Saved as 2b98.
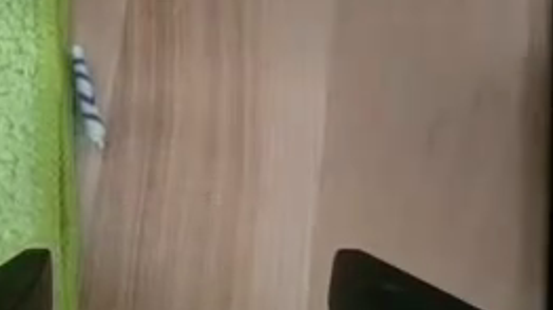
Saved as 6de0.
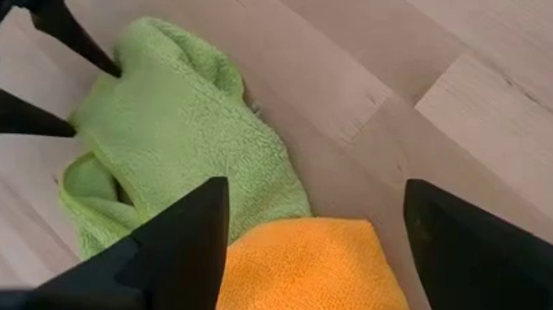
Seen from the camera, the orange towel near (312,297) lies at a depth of 0.241 meters.
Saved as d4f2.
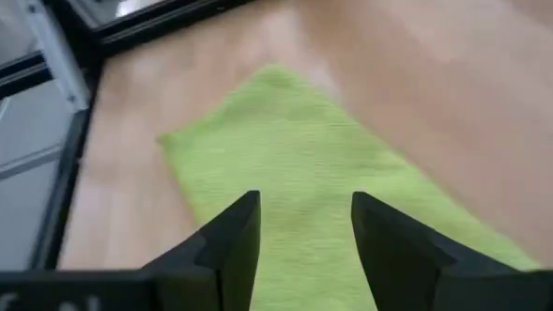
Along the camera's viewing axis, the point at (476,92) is 0.249 meters out.
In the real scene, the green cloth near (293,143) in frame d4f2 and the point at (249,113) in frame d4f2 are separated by 0.068 meters, point to point.
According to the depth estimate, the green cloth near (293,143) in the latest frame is 0.272 meters from the camera.
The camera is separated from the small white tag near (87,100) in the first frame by 0.144 meters.
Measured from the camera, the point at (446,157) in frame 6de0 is 0.258 meters away.
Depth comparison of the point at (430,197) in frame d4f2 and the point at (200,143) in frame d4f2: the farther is the point at (200,143) in frame d4f2.
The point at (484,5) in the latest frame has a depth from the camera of 0.307 meters.
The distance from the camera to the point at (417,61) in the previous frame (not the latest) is 0.262 meters.
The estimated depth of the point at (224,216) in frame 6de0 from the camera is 0.097 meters.
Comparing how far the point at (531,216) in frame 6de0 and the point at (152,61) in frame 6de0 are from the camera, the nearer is the point at (531,216) in frame 6de0.
